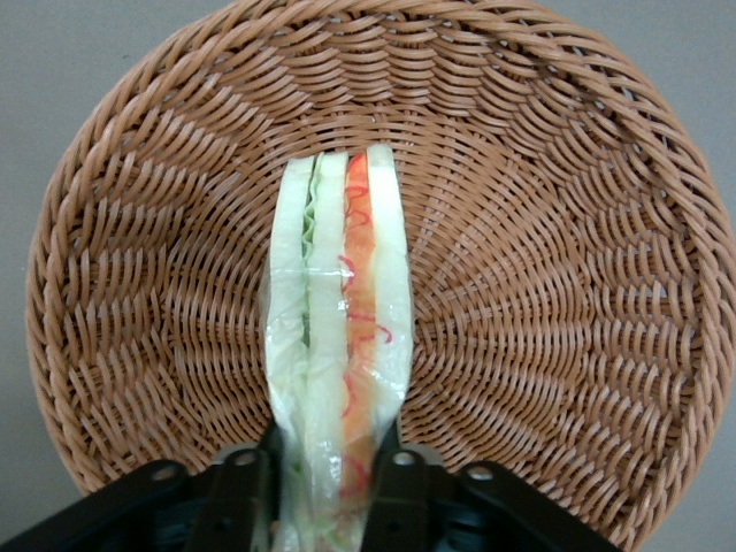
Distance from camera to the sandwich at (343, 299): does it exceed 30 centimetres?
no
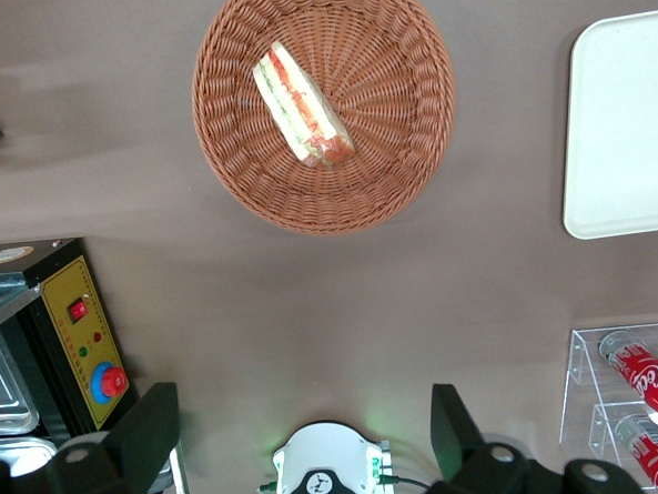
Distance from camera to the yellow panel at (81, 335): does it exceed 40 centimetres?
yes
